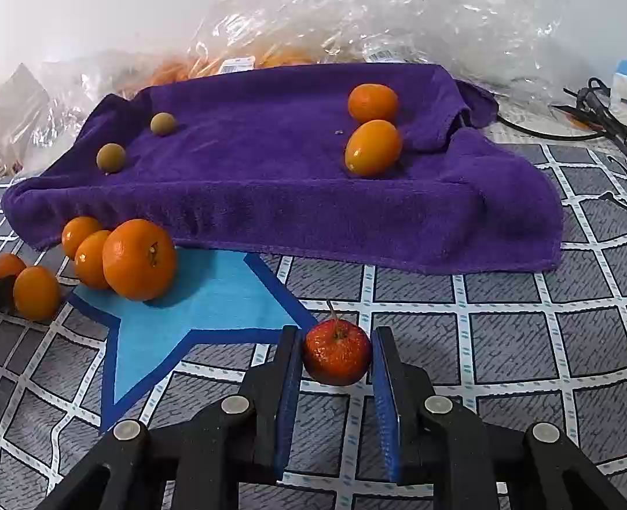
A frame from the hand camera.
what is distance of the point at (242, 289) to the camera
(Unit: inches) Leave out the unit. 6.8
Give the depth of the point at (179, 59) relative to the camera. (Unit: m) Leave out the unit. 0.427
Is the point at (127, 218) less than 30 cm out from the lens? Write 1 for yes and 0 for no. 1
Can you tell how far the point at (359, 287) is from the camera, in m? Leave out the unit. 0.164
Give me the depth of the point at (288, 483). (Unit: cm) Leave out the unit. 10.5
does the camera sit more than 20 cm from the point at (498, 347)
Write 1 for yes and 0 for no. 0
